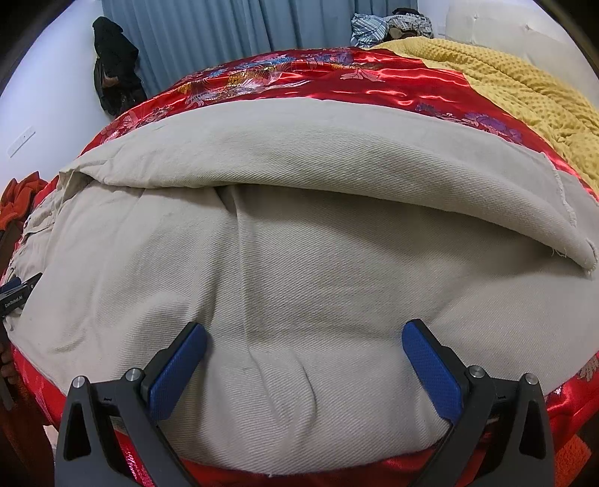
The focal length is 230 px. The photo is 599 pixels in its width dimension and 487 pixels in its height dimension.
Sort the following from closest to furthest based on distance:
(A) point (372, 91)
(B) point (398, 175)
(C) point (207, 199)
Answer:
(B) point (398, 175) → (C) point (207, 199) → (A) point (372, 91)

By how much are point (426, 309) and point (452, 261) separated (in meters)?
0.03

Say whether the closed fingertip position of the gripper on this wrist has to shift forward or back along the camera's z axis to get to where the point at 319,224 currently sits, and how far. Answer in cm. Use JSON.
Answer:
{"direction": "back", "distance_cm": 2.3}

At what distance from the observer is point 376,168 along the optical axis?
0.10 meters

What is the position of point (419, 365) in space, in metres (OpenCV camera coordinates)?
(0.044, 0.042, 0.072)

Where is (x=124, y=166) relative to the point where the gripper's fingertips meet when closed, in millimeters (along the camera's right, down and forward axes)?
(-173, -122, 31)

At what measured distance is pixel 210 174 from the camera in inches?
4.73

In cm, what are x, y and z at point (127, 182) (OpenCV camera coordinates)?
(-15.4, -6.4, 15.2)

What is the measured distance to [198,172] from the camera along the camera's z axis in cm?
12.3

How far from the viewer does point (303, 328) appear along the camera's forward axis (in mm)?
90

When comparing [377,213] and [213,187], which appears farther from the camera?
[213,187]

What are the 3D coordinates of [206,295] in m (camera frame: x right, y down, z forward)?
(-0.043, 0.017, 0.095)

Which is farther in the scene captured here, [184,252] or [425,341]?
[184,252]

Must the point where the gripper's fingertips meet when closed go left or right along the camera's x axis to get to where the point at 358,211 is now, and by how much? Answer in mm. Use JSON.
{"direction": "right", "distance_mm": 26}

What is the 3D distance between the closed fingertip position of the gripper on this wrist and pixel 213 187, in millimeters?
97

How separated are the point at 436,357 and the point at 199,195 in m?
0.15

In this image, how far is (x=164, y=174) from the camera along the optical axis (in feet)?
0.44

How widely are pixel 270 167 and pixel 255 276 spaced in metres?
0.06

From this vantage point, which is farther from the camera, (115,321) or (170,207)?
(170,207)

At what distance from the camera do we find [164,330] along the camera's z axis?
0.09 metres

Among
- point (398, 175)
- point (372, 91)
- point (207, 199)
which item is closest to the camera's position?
point (398, 175)

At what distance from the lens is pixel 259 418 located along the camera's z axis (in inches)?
2.63

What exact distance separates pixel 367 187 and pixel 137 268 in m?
0.12

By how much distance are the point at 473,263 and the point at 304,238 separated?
0.09 m

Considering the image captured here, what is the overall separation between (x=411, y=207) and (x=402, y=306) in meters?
0.05

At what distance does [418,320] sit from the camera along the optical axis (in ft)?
0.27

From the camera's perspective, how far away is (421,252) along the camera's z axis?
0.10 meters
